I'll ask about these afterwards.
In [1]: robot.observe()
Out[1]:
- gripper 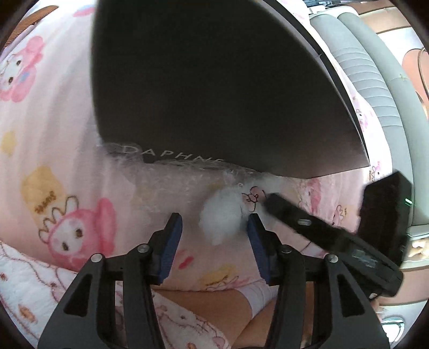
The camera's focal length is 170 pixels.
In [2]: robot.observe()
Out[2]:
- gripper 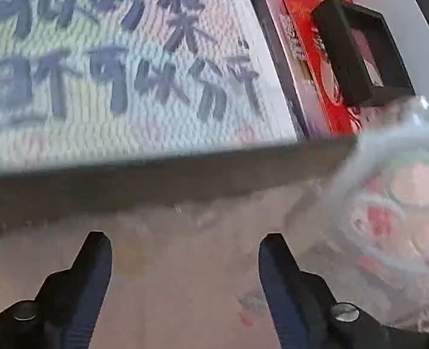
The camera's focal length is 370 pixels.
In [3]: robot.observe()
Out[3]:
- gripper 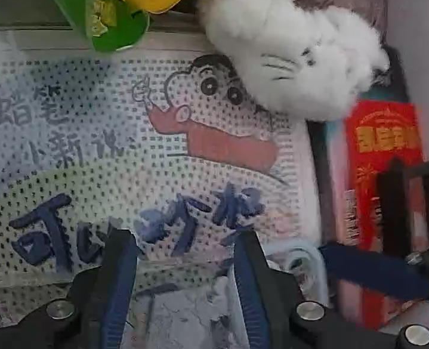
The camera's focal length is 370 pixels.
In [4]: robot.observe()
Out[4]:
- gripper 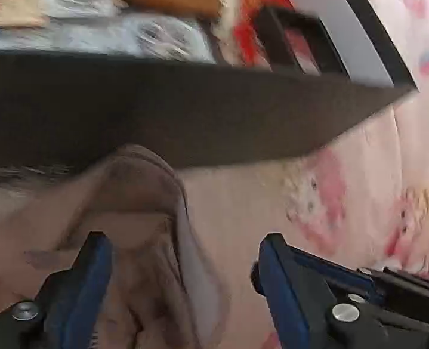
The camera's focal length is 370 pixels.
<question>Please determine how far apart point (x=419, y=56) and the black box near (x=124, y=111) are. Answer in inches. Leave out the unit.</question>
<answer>15.6</answer>
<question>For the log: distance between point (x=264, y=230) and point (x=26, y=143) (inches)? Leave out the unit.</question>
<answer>7.3</answer>
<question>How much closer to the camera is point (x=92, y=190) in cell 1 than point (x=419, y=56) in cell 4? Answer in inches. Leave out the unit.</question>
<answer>10.2</answer>
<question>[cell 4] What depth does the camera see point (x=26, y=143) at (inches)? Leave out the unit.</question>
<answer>6.0</answer>
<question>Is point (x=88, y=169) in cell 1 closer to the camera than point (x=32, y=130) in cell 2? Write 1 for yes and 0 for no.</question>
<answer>1</answer>
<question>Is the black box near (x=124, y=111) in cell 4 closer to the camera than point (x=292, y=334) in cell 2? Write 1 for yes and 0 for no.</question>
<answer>0</answer>
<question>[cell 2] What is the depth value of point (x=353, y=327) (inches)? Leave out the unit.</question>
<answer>3.1</answer>
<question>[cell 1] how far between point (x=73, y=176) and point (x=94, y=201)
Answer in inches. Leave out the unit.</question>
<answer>1.4</answer>
